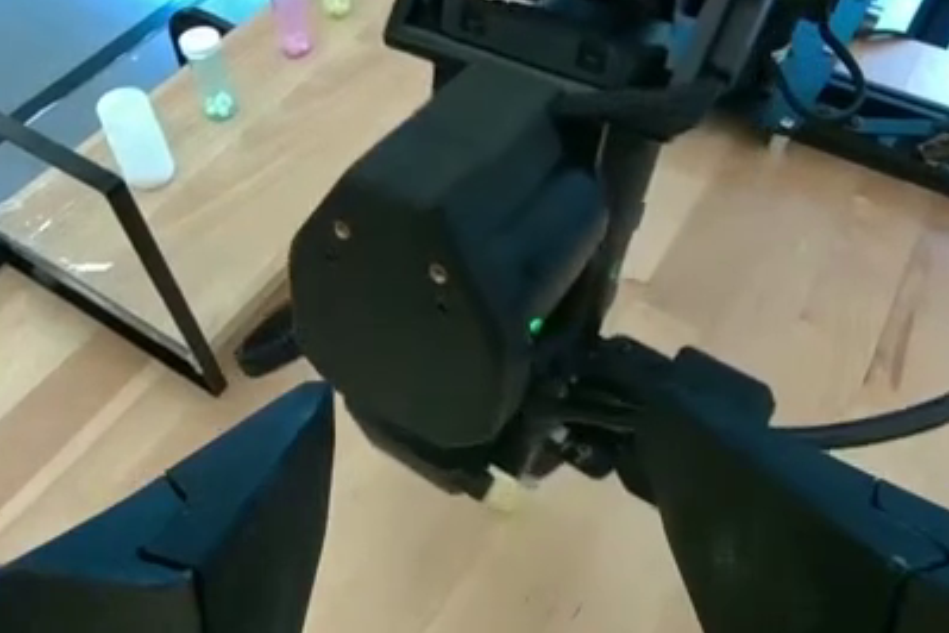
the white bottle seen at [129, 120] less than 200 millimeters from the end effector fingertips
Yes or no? No
